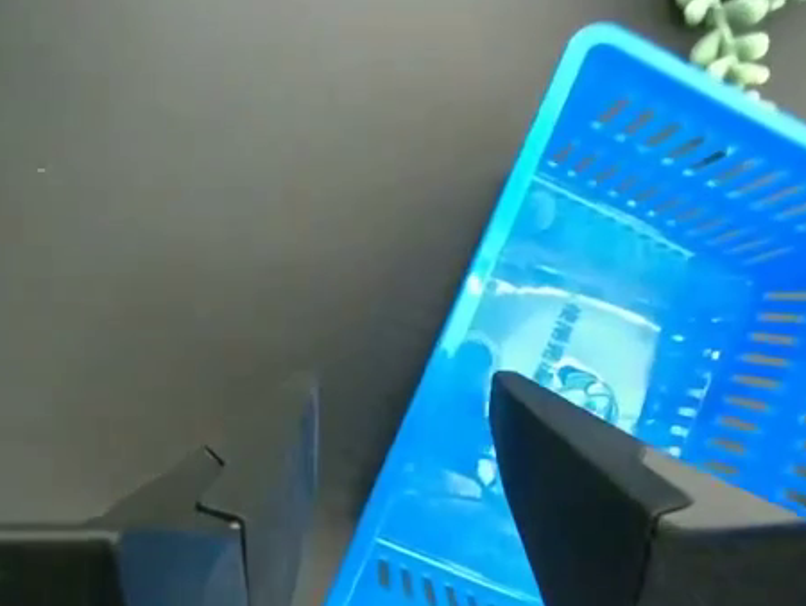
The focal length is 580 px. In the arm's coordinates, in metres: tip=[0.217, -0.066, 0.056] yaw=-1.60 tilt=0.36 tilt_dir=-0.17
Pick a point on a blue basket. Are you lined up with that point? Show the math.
Blue basket: at (690, 345)
Going straight down, the gripper lands at: (387, 368)
Gap right in the picture ≈ 0.100 m
Gap up in the picture ≈ 0.007 m
Picture right, in the arm's axes = (cos(yaw), sin(yaw)) = (cos(-1.60), sin(-1.60)) = (-0.029, -1.000)
Picture up, in the arm's axes = (-sin(yaw), cos(yaw)) = (1.000, -0.029)
Move = gap right · picture right + gap up · picture up = 0.100 · (-0.029, -1.000) + 0.007 · (1.000, -0.029) = (0.004, -0.100) m
Goal = tip + move = (0.217, -0.066) + (0.004, -0.100) = (0.221, -0.166) m
Length of the move = √(0.004² + (-0.100)²) = 0.100 m
Lined up (within 0.02 m)? 0.100 ≥ 0.02, so no
